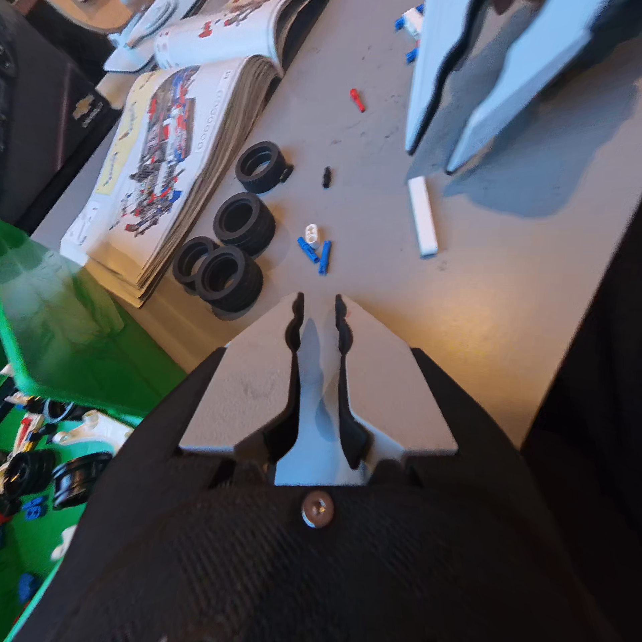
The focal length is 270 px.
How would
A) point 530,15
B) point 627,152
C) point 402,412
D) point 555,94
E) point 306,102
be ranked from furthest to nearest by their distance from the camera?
point 306,102 > point 530,15 > point 555,94 > point 627,152 > point 402,412

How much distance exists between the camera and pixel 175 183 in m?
0.252

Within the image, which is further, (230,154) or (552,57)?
(230,154)

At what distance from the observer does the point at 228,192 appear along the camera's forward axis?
0.245 m

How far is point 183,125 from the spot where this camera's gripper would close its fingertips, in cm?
25.0

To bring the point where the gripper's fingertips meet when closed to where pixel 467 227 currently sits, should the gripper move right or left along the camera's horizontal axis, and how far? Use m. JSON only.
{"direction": "right", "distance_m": 0.084}

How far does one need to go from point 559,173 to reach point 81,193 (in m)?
0.509

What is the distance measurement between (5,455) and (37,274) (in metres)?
0.186

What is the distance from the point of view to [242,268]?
17.7 cm

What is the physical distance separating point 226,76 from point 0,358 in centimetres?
35.4

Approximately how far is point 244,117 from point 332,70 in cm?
9.1

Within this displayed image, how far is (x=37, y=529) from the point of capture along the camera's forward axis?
0.195m

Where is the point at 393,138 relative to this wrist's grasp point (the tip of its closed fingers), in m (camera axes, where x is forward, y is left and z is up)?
(0.043, -0.052, 0.117)

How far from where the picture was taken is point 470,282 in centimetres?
14.4

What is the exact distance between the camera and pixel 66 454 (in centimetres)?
20.8

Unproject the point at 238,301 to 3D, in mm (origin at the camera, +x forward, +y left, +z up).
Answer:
(184, 56, 13)

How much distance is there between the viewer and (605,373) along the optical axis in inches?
7.42

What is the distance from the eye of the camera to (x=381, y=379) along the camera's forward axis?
8.3 centimetres

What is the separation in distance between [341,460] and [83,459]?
16.4cm

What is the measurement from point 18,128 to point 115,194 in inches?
9.41

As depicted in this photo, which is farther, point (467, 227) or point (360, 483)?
point (467, 227)

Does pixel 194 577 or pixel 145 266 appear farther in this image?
pixel 145 266

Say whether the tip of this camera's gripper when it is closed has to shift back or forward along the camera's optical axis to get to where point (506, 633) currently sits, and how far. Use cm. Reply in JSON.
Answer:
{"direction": "back", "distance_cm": 11.5}

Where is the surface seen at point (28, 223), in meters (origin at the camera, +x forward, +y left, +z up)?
(0.395, 0.429, 0.143)

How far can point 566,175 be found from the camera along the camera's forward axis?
0.469 feet

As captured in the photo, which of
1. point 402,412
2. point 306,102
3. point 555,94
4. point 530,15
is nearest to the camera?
point 402,412

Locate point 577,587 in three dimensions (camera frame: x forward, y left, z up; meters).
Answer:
(0.044, -0.042, -0.043)
